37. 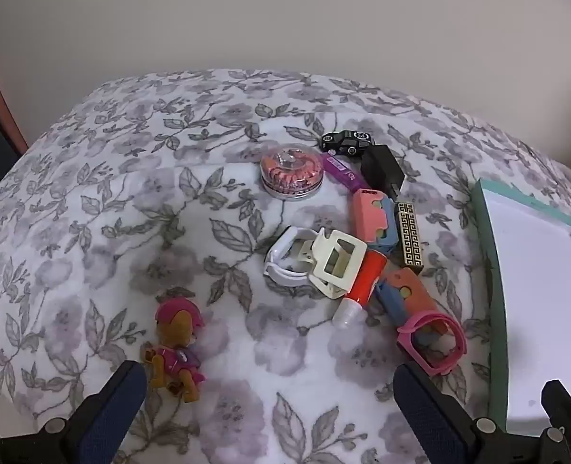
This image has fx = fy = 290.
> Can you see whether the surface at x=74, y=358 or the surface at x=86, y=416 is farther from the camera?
The surface at x=74, y=358
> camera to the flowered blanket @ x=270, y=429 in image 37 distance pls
About 7.3 inches
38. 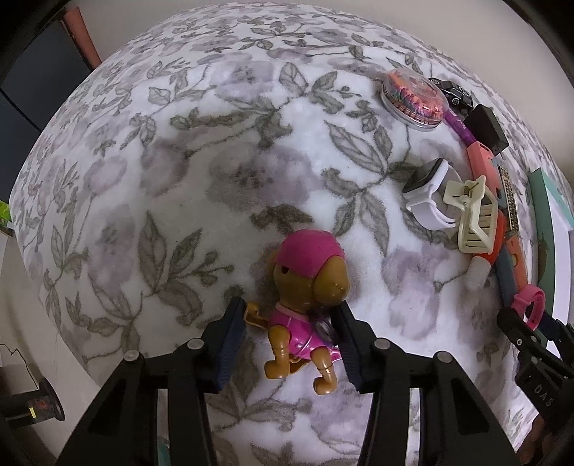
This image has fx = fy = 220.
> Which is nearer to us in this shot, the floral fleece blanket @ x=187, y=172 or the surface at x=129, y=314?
The surface at x=129, y=314
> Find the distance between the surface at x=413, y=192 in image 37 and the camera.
About 13.1 inches
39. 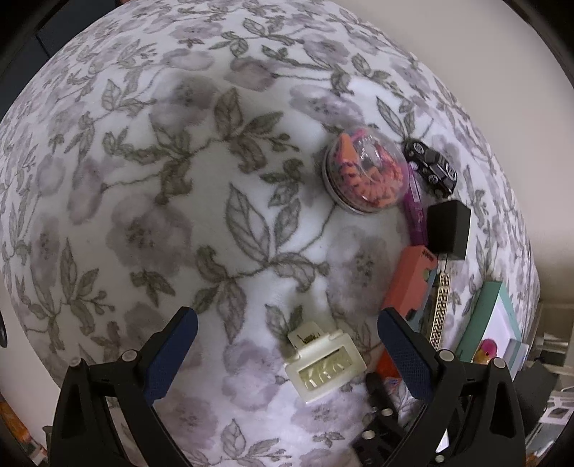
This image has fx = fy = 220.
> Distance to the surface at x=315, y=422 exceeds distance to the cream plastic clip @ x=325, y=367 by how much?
About 0.8 inches
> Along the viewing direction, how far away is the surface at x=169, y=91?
About 5.7 inches
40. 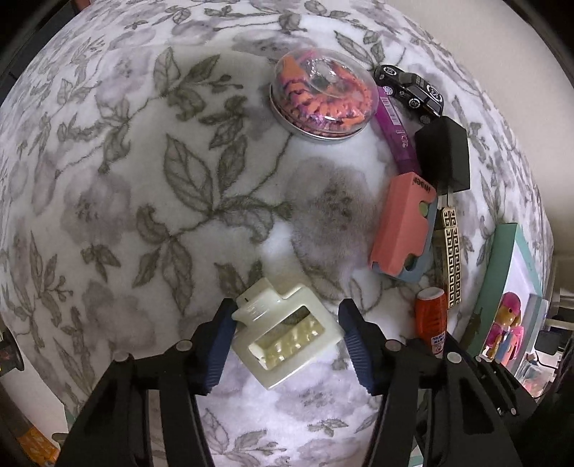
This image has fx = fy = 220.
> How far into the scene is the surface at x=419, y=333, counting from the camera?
About 5.4 inches
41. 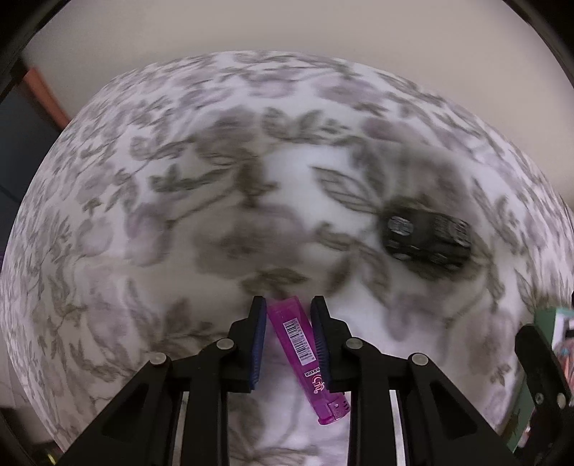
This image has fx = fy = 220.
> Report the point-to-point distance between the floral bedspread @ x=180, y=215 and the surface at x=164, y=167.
About 2.4 inches
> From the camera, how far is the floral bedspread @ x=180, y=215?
About 6.0 inches
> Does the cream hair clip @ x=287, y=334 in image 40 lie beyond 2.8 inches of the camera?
Yep
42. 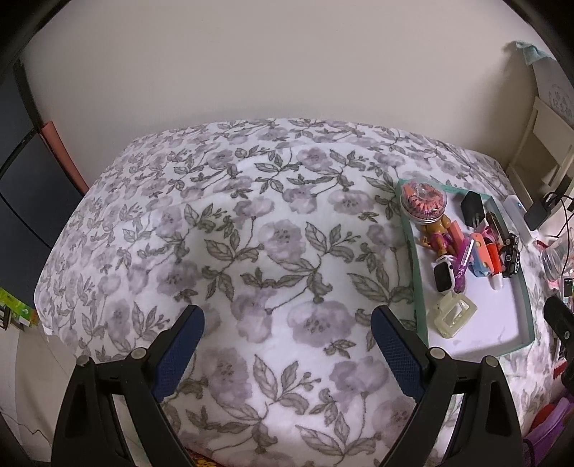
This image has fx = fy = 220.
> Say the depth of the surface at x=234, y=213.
About 14.0 inches
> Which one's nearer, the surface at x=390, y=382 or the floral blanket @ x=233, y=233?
The surface at x=390, y=382
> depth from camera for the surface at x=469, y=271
About 9.8 inches
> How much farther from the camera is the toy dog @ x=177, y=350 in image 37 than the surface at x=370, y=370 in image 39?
1.3 inches
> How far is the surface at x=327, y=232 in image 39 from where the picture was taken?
About 6.6 inches
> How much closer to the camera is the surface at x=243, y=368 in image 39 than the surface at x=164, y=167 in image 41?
0.9 inches
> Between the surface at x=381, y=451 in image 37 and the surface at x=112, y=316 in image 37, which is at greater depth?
The surface at x=112, y=316 in image 37
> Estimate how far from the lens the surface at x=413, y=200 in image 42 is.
About 10.0 inches
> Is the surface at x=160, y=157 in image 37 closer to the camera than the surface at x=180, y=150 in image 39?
Nope
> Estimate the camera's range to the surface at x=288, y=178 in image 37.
About 12.1 inches
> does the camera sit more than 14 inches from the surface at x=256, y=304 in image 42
Nope
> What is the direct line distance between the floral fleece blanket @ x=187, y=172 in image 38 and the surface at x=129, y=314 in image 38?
About 4.5 inches
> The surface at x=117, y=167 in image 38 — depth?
About 6.0 inches
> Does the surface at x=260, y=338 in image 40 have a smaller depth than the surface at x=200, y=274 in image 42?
Yep
